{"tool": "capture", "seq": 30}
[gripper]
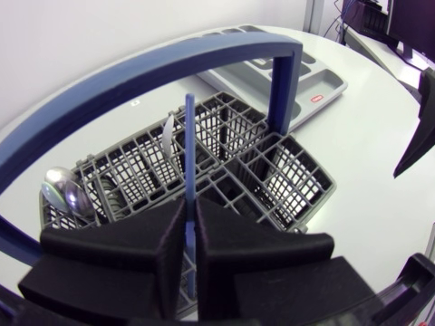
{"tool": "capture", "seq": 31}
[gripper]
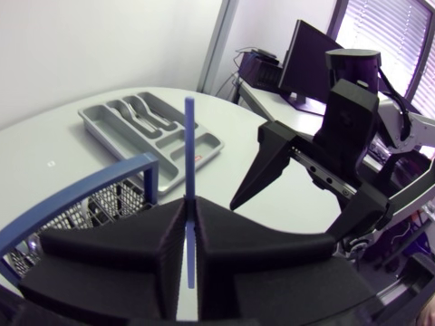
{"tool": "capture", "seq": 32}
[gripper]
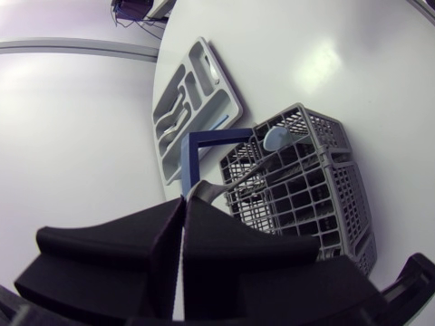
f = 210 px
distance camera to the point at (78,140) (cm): 69.3
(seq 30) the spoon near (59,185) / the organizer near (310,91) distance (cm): 47.0
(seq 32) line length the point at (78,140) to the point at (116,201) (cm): 30.7
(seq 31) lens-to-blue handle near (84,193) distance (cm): 14.2
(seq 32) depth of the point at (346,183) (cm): 18.9
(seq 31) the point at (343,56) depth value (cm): 15.9
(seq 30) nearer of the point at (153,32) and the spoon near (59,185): spoon near (59,185)
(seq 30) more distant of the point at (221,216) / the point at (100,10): point at (100,10)
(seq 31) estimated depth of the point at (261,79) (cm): 125.9
